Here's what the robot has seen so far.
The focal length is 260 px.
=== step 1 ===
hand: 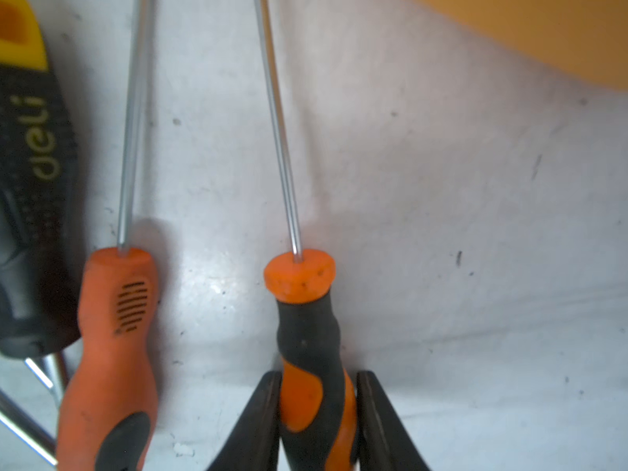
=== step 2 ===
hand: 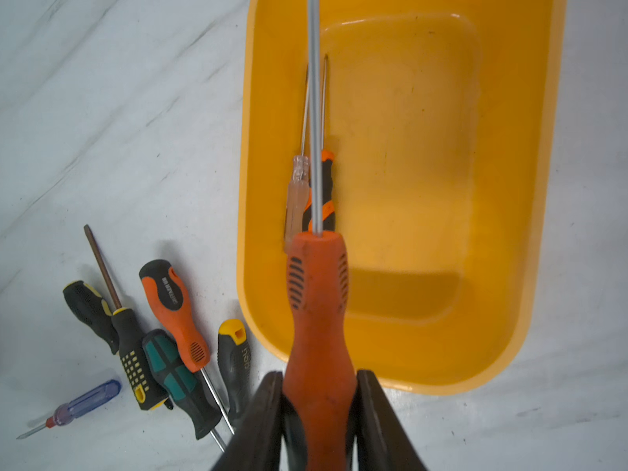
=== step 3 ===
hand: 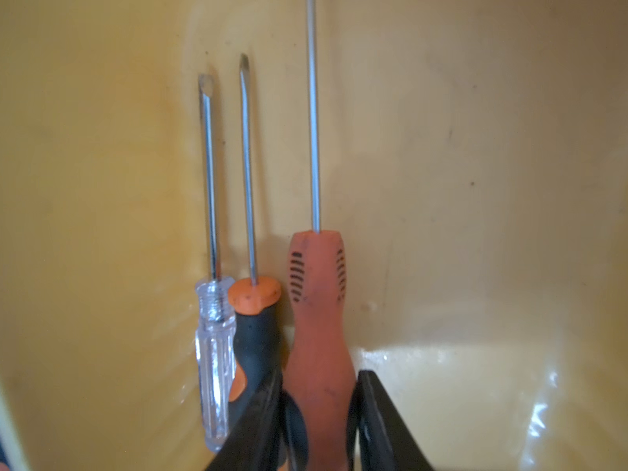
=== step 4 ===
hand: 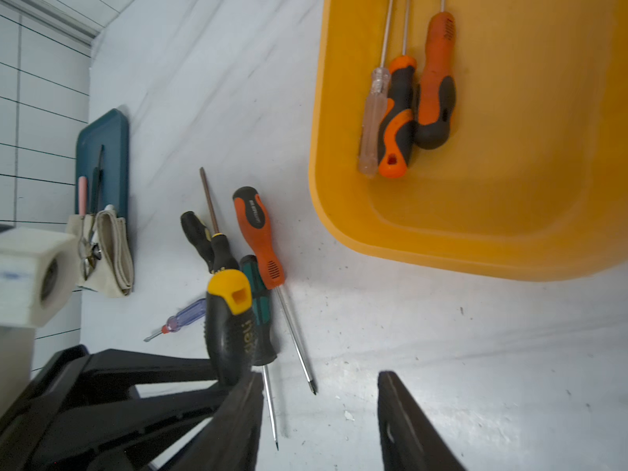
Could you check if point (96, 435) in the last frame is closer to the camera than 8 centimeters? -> No
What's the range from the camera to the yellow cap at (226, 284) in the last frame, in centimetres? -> Seen from the camera, the yellow cap at (226, 284) in the last frame lies at a depth of 13.5 centimeters.
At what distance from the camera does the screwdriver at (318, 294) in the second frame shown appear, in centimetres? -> The distance between the lens and the screwdriver at (318, 294) in the second frame shown is 7.8 centimeters.
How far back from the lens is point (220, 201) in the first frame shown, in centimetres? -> Along the camera's viewing axis, point (220, 201) in the first frame shown is 7.7 centimeters out.
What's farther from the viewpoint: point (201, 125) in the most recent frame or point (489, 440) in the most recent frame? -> Of point (201, 125) in the most recent frame and point (489, 440) in the most recent frame, the one with the larger depth is point (201, 125) in the most recent frame.
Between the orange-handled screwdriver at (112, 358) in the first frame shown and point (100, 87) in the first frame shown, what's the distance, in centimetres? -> Going straight from the orange-handled screwdriver at (112, 358) in the first frame shown to point (100, 87) in the first frame shown covers 6.9 centimeters.
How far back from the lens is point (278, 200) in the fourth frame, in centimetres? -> Point (278, 200) in the fourth frame appears at a camera distance of 27.8 centimeters.
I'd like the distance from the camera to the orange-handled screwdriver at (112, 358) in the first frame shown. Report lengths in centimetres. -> The orange-handled screwdriver at (112, 358) in the first frame shown lies at roughly 7.7 centimeters from the camera.
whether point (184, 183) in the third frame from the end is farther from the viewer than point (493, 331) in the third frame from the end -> Yes
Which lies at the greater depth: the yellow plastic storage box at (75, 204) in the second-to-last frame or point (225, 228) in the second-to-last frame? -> Of the yellow plastic storage box at (75, 204) in the second-to-last frame and point (225, 228) in the second-to-last frame, the one sitting further away is point (225, 228) in the second-to-last frame.
